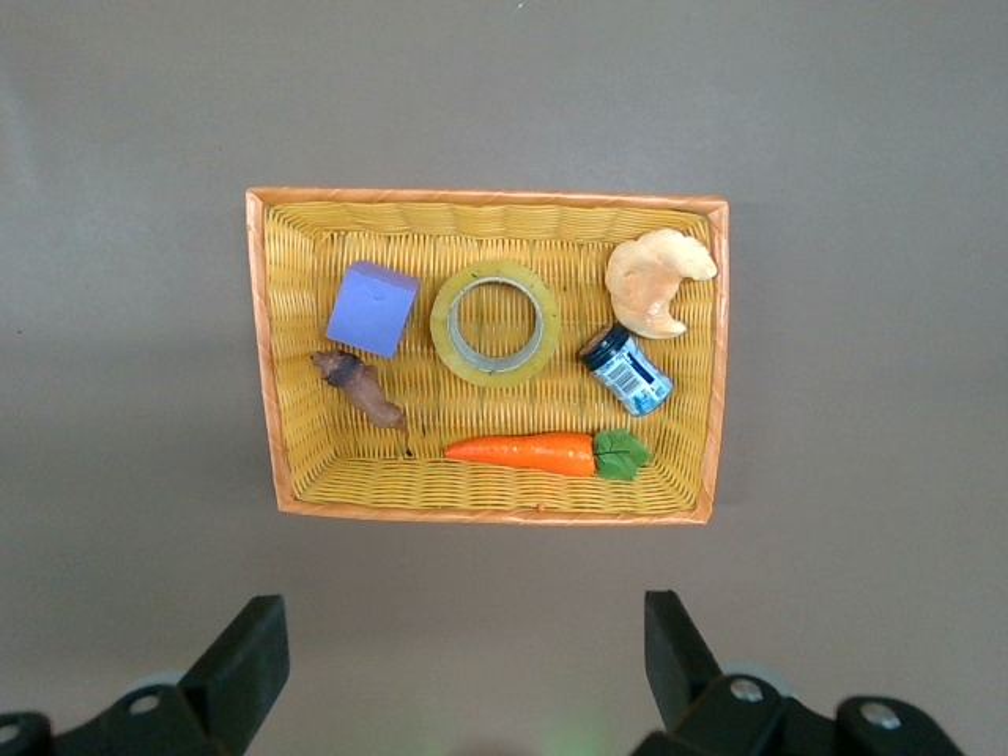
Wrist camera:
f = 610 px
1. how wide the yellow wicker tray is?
39.6 centimeters.
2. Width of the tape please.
11.0 centimeters.
